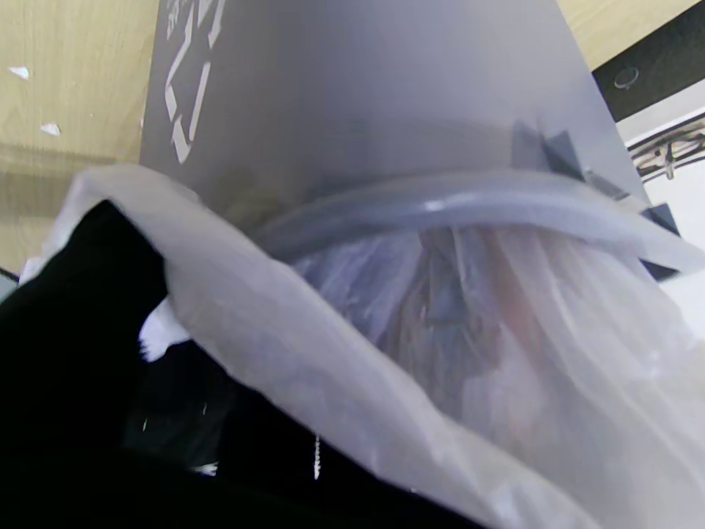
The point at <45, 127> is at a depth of 0.374 metres.
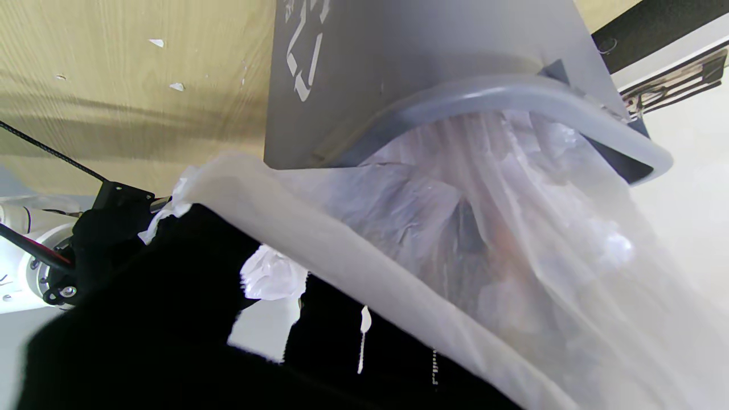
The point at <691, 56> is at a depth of 0.325 metres.
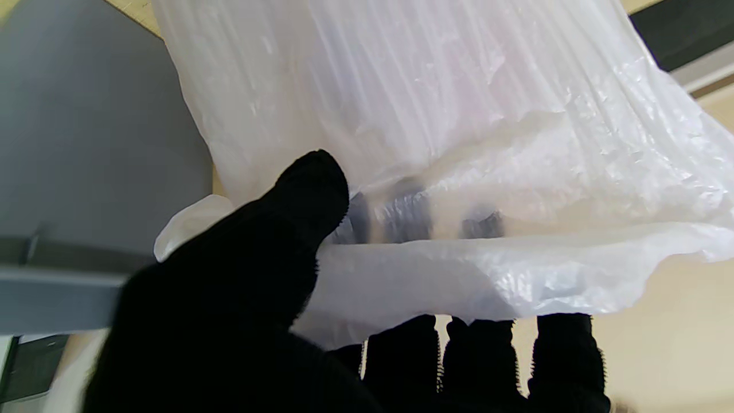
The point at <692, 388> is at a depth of 0.273 metres.
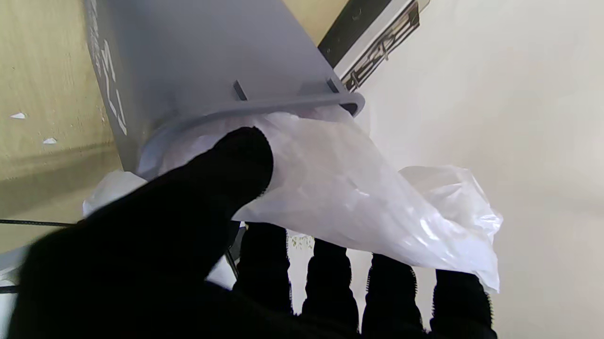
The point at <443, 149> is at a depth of 0.402 metres.
